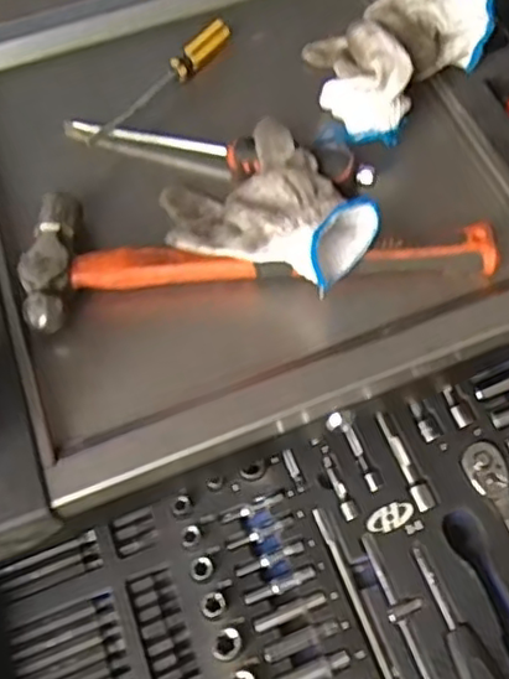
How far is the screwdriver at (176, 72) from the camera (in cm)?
62.1
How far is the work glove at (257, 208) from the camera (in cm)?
52.6
